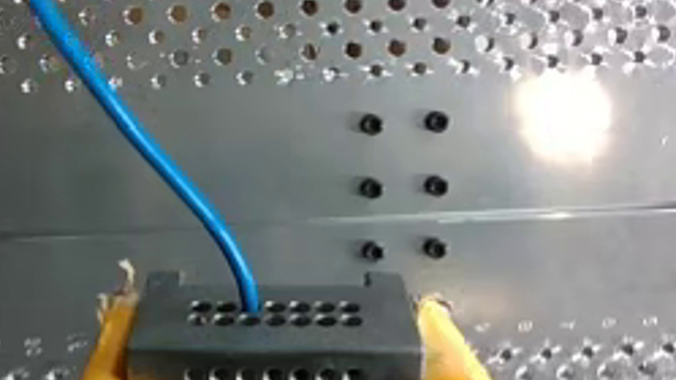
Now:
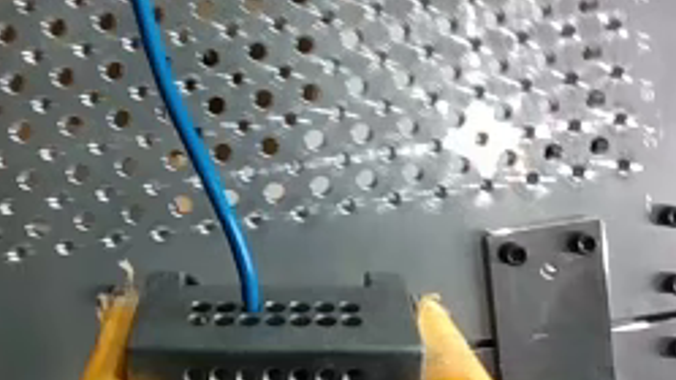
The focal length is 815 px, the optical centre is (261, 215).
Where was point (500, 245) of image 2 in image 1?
out of view
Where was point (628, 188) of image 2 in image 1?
out of view
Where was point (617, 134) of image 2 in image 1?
out of view
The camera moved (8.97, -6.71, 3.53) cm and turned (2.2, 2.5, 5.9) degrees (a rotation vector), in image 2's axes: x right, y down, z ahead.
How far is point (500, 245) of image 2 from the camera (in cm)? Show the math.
Same point in image 1: out of view, so can't triangulate
Depth by eye ≈ 35.1 cm
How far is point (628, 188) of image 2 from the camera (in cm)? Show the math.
Same point in image 1: out of view, so can't triangulate
Depth by eye ≈ 35.5 cm
